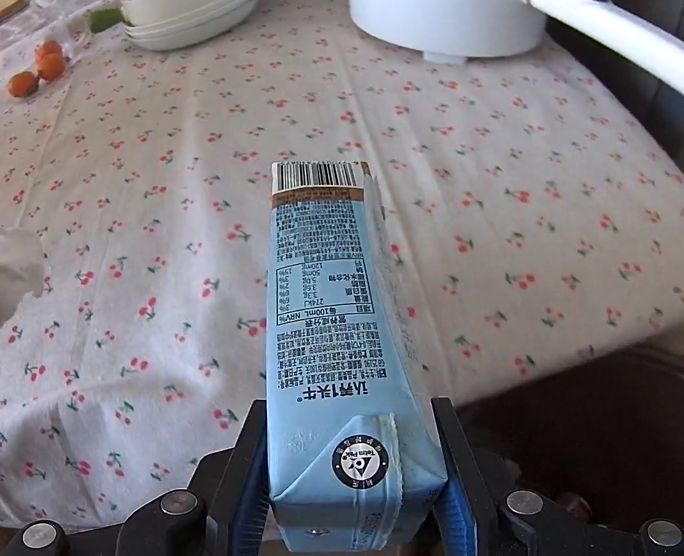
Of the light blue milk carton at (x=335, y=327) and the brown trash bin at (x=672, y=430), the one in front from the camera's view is the light blue milk carton.
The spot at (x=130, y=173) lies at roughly 34.5 cm from the camera.
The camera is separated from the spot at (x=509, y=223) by 27.9 cm.
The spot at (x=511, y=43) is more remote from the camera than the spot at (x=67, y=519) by 15.3 cm.
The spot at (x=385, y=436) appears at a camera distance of 9.1 cm.
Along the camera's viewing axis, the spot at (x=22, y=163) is 37.7 cm out.
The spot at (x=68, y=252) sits 30.0 cm from the camera.
